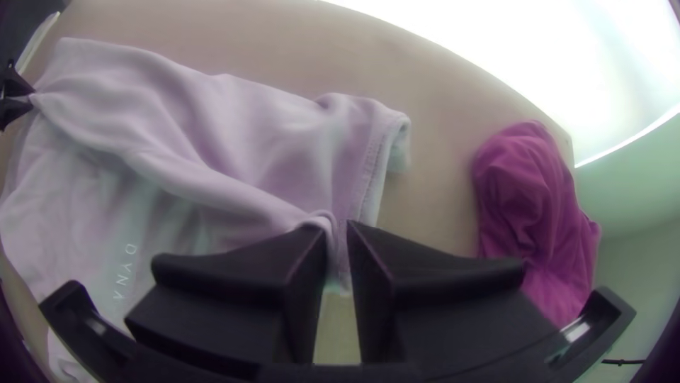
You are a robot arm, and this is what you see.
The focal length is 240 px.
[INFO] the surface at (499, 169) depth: 0.150 m.
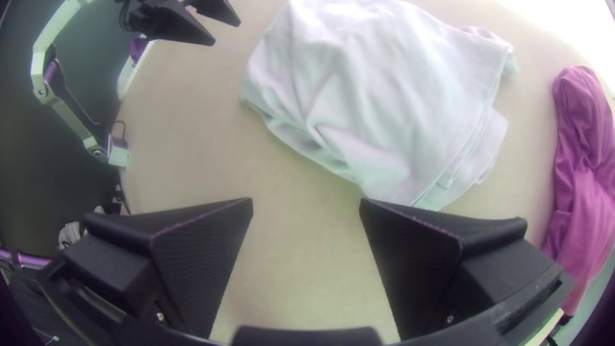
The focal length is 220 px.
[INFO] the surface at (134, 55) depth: 0.617 m.
